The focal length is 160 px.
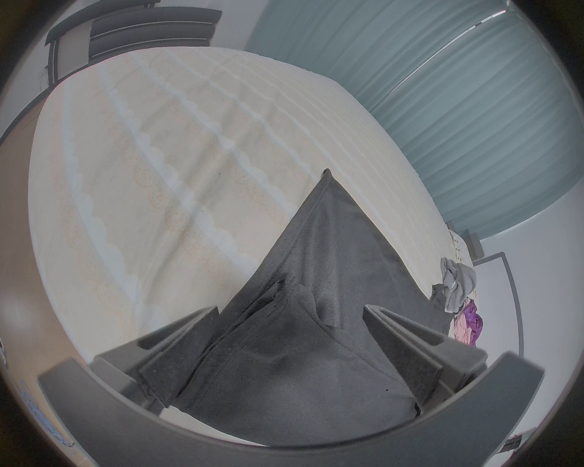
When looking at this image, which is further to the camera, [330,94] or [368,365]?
[330,94]

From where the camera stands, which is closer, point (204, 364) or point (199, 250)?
point (204, 364)

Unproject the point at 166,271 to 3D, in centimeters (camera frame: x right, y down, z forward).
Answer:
(-8.9, 2.7, 9.3)

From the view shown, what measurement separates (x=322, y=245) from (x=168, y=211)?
0.151 metres

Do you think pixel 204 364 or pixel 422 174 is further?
pixel 422 174

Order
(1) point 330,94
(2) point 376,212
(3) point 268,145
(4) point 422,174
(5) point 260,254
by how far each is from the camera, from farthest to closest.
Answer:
1. (4) point 422,174
2. (1) point 330,94
3. (2) point 376,212
4. (3) point 268,145
5. (5) point 260,254

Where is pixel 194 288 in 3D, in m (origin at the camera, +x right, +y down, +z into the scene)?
(-0.070, 0.040, 0.100)

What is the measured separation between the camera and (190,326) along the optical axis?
0.202 feet

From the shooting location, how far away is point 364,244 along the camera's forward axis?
0.685ft

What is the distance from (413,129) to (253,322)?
5.348ft

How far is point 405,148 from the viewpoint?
1.079 metres

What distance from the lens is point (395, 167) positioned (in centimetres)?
50.8

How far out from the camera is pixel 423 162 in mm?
1052

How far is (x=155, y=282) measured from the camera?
0.282 ft

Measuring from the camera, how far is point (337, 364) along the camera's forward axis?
0.412 ft

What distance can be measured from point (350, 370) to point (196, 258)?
0.189 m

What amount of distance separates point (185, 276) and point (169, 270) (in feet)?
0.042

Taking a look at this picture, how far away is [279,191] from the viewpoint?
0.172 m

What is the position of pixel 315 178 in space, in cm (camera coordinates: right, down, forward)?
(3.4, -7.8, 21.4)

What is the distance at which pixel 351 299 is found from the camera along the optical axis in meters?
0.166

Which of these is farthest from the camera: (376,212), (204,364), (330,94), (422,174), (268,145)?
(422,174)

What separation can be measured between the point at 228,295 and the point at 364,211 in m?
0.238

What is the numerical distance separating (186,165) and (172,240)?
75mm
